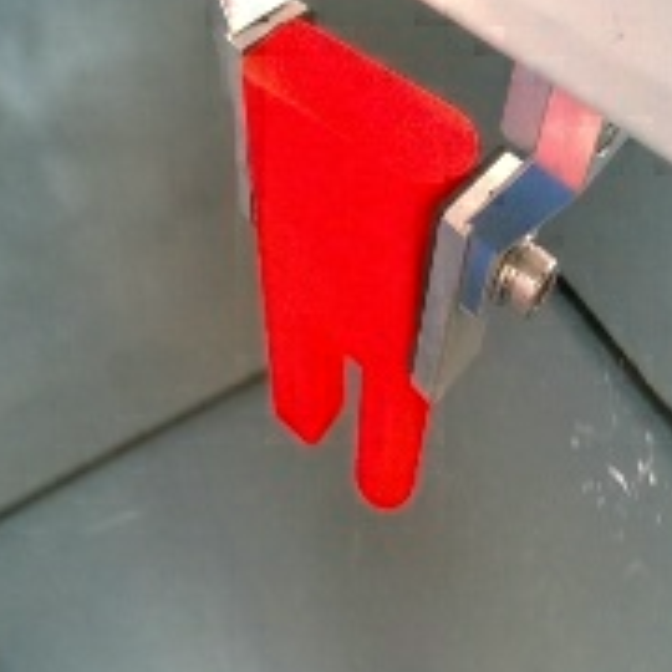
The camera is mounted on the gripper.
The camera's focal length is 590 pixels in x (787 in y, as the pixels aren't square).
How far away does point [569, 565] sit from the point where this was shot? I need it in centimeters. Reply in plain English.
28.1 centimeters from the camera.
How long would a straight line from point [532, 614] to point [550, 651] be? I need it in centimeters. Reply in plain English.
Close to 1.4 centimeters.
Could you work out the distance between point [569, 565] and point [595, 28]? I need it in centimeters. Reply in plain English.
My estimate is 25.4 centimeters.
For this image, determine the depth of point [360, 76]. I need it in centimeters. Reply in plain English.
12.4 centimeters.
Please compute the straight-line distance between point [360, 76] and point [54, 644]. I need it in centimeters. Reply in plain English.
That's roughly 24.1 centimeters.
